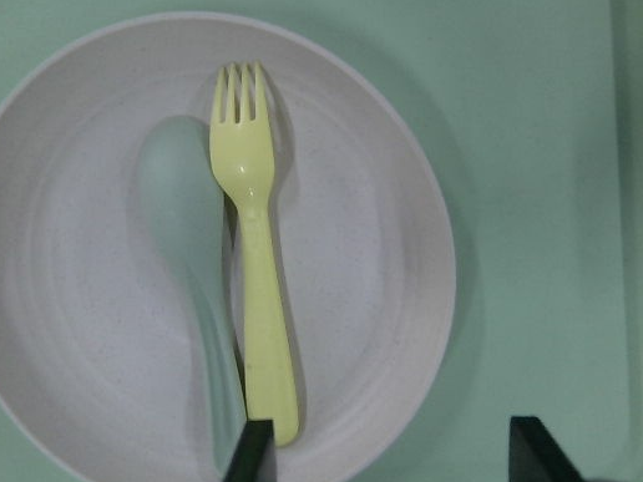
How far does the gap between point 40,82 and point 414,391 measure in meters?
0.191

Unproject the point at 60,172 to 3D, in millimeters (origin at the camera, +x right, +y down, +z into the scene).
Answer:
(-110, -29, 248)

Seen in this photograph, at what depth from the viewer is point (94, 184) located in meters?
0.251

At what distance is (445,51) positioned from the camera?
9.16 inches

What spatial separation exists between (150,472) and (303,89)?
0.182m

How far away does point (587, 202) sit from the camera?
9.20 inches

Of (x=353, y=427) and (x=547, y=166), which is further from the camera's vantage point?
(x=353, y=427)

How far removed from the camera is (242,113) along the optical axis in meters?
0.230

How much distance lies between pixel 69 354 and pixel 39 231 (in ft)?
0.186

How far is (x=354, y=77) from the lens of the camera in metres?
0.209

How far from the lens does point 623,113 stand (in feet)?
0.745

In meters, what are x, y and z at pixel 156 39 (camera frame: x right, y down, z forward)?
(-0.062, -0.076, 0.220)

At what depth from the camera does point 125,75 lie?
23.3 centimetres

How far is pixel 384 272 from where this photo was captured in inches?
9.44

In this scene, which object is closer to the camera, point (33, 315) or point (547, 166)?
point (547, 166)

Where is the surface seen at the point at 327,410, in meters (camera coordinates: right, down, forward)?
(0.003, 0.075, 0.257)

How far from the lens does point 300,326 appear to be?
9.95 inches

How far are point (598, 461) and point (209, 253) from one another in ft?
0.627

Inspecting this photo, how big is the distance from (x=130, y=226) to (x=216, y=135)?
2.28 inches

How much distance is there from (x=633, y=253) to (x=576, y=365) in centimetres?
5.3
